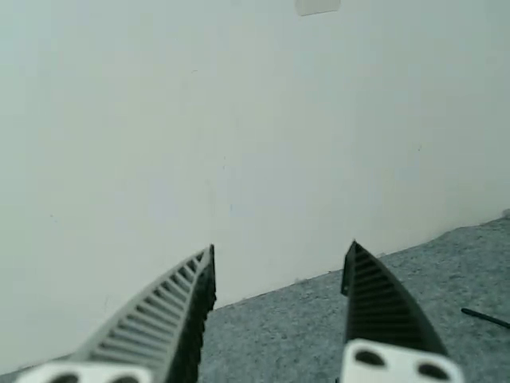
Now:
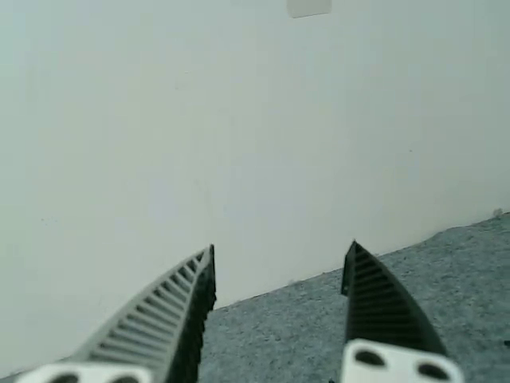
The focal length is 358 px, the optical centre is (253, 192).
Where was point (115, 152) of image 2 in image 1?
[123, 150]
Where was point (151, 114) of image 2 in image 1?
[158, 111]
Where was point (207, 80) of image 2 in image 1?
[214, 78]
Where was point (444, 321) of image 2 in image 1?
[452, 321]
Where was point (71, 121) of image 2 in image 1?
[79, 118]
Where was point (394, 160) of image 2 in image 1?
[402, 159]
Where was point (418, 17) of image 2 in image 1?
[428, 14]
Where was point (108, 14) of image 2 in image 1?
[116, 12]
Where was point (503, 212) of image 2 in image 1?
out of view
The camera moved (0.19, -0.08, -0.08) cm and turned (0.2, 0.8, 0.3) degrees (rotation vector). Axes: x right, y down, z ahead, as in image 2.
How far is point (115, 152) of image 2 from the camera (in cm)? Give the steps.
Match in image 1: (123, 150)
Lens distortion: small
Corrected for the turn = (123, 150) rotated by (-0.2, -0.8, -0.3) degrees = (117, 152)
Shift in x = 117 - 115 = 2 px, too small to triangulate
Estimated depth ≈ 43.8 cm
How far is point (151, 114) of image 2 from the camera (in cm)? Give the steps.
Match in image 1: (158, 111)
Lens distortion: small
Corrected for the turn = (158, 111) rotated by (-0.2, -0.8, -0.3) degrees = (152, 113)
Shift in x = 152 - 151 = 1 px, too small to triangulate
Estimated depth ≈ 43.7 cm
